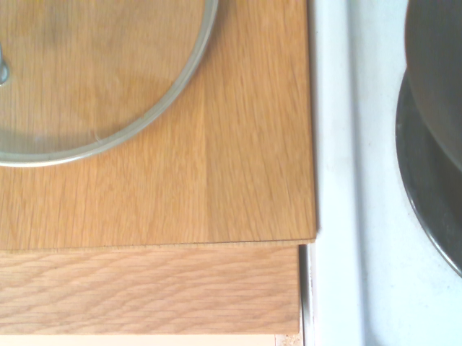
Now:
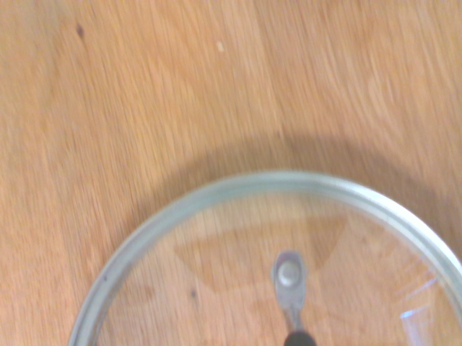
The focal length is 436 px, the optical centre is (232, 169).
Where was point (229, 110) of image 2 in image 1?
out of view
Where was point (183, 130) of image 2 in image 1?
out of view
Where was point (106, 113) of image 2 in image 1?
out of view
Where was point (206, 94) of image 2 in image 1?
out of view
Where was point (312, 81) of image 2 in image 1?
out of view
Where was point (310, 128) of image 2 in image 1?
out of view
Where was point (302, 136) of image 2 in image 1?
out of view
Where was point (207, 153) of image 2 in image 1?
out of view
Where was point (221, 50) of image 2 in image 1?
out of view
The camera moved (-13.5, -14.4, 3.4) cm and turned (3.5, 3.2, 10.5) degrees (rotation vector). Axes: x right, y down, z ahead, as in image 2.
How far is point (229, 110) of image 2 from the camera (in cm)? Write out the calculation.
In image 1: out of view, so can't triangulate
Depth by eye ≈ 19.4 cm
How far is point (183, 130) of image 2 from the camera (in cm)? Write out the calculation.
In image 1: out of view, so can't triangulate
Depth by eye ≈ 19.2 cm
